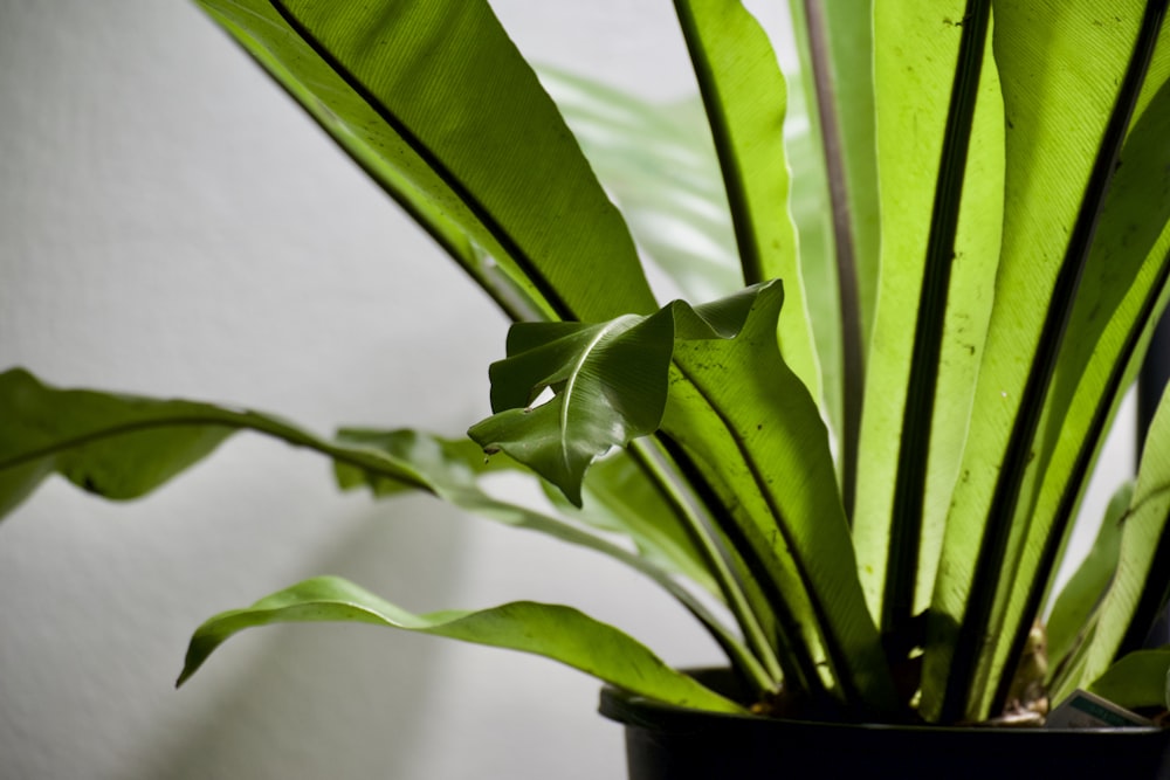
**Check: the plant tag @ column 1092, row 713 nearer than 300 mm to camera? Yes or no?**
No.

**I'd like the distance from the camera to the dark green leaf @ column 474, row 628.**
Roughly 55.3 cm.

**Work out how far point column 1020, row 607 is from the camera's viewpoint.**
It's roughly 59.0 cm from the lens.

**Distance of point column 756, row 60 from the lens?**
I'd estimate 57.6 cm.

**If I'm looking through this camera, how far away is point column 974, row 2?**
Roughly 54.0 cm.

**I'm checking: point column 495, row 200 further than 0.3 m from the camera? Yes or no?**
Yes.

